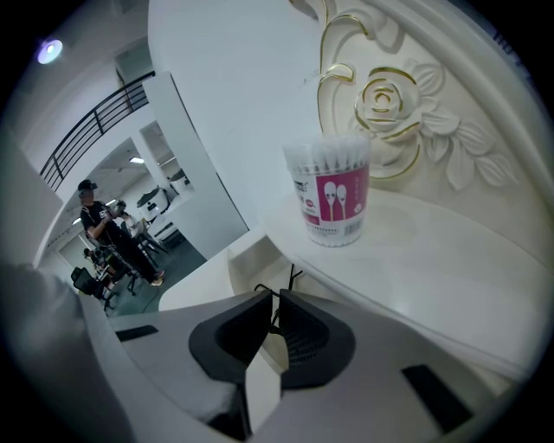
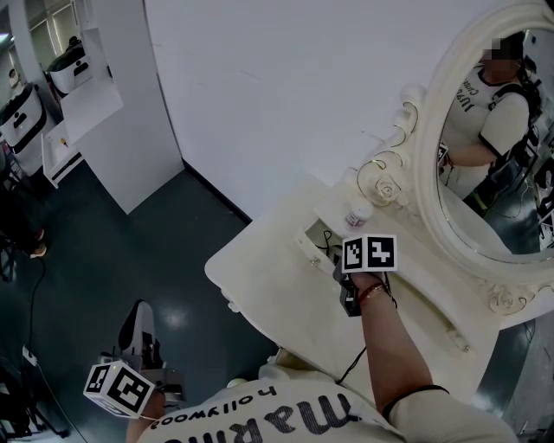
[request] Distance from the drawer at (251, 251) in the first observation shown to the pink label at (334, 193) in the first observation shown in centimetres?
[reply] Approximately 12.8 cm
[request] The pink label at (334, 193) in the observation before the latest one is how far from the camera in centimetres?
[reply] Approximately 6.8 cm
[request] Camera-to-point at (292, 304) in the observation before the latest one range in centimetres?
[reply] Approximately 8.1 cm
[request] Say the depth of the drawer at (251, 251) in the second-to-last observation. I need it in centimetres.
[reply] Approximately 16.4 cm
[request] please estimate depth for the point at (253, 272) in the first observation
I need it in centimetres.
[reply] Approximately 17.9 cm
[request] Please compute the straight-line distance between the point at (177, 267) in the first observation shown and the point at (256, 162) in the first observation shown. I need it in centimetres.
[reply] Approximately 206.1 cm
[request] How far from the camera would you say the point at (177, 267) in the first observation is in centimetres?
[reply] Approximately 161.0 cm
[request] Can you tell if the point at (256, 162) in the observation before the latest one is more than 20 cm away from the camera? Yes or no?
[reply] Yes
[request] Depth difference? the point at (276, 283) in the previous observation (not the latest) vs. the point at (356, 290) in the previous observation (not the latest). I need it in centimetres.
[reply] Approximately 10.1 cm
